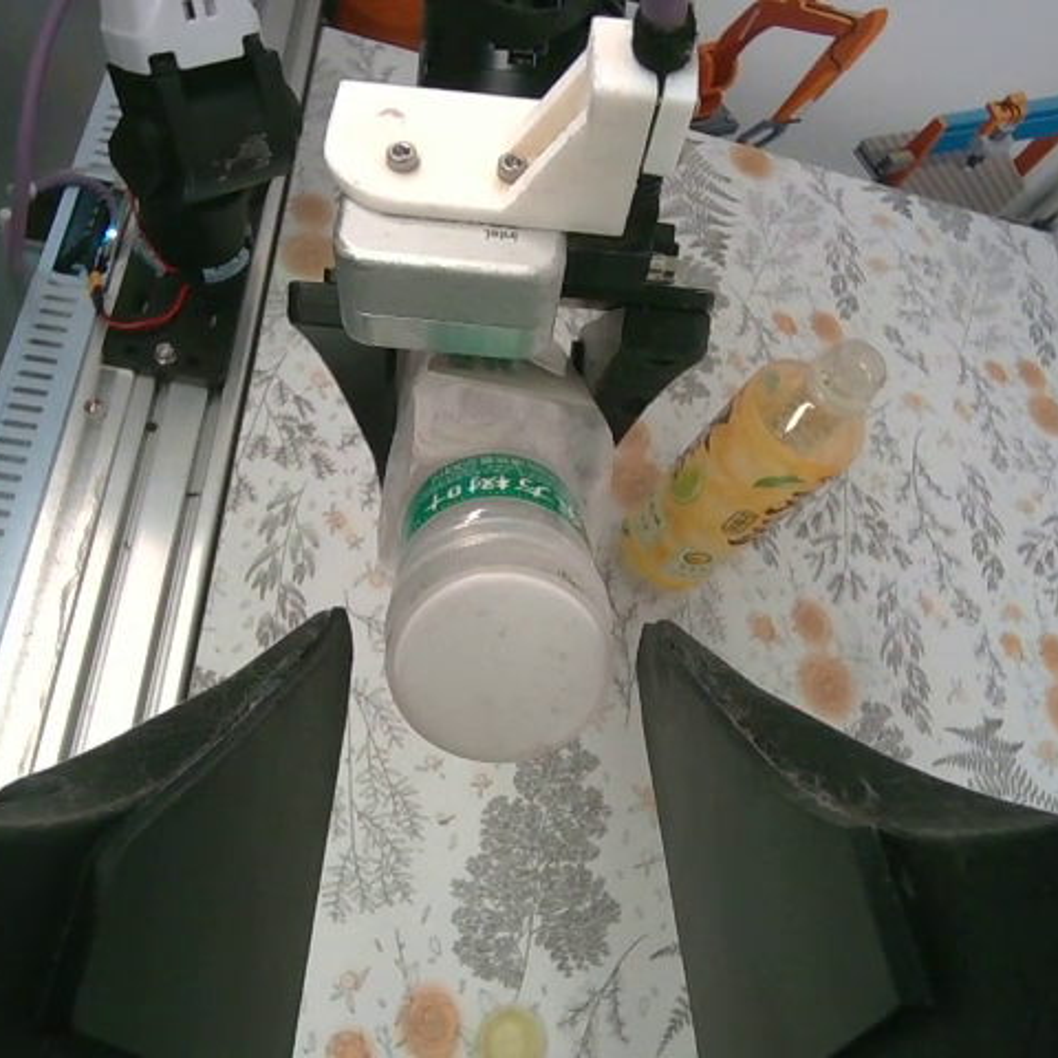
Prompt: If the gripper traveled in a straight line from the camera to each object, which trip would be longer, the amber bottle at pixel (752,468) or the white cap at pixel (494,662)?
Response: the amber bottle

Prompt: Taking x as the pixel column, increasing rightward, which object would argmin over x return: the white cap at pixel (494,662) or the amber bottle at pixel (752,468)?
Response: the white cap

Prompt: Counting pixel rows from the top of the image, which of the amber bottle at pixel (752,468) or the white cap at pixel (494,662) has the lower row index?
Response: the amber bottle

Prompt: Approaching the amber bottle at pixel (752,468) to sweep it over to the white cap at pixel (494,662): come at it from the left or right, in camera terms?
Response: right

